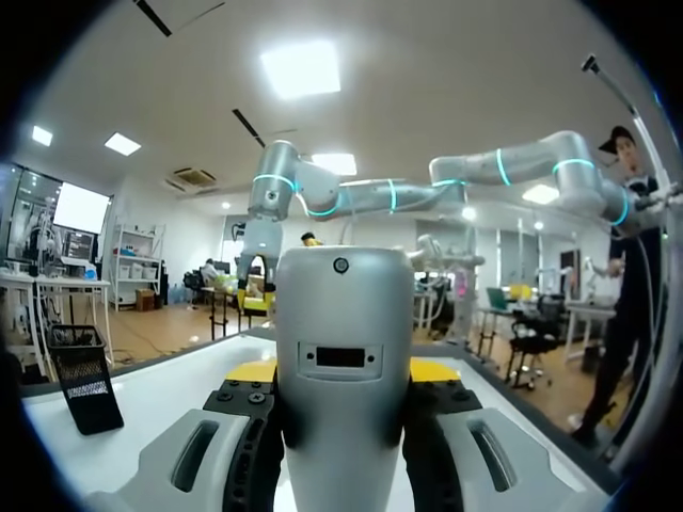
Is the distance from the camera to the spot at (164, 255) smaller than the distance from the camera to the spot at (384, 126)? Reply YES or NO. NO.
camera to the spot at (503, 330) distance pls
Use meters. 3.0 m.
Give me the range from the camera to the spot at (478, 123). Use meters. 1.8 m.
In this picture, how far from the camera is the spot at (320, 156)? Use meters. 2.9 m.
